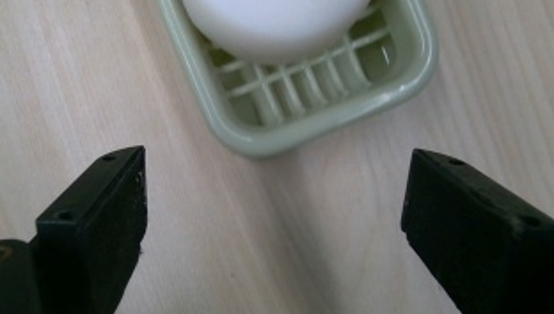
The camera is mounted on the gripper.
<question>The surface at (43, 57): less than 100 millimeters from camera?
[A] No
[B] Yes</question>
<answer>[A]</answer>
<question>Tell me how far into the scene the surface at (407, 50) sits, measured from the camera.
[A] 140 millimeters
[B] 69 millimeters</question>
<answer>[A]</answer>
<question>From where the camera stands, is the surface at (238, 162) or the surface at (512, 251) closer?
[A] the surface at (512, 251)
[B] the surface at (238, 162)</question>
<answer>[A]</answer>
